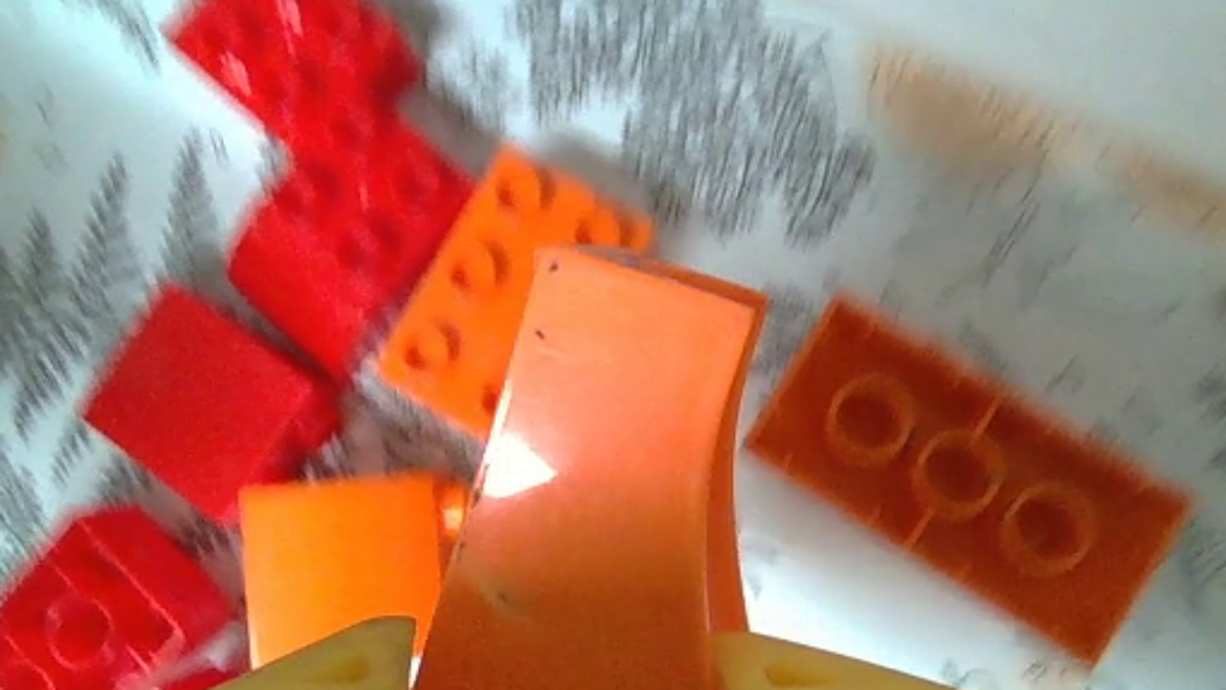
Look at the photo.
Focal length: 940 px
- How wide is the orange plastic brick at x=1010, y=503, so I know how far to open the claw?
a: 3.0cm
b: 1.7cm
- a: 3.0cm
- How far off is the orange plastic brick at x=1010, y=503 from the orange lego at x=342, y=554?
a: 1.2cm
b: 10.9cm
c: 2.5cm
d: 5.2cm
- b: 10.9cm
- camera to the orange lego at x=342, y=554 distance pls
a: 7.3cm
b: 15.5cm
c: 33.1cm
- b: 15.5cm
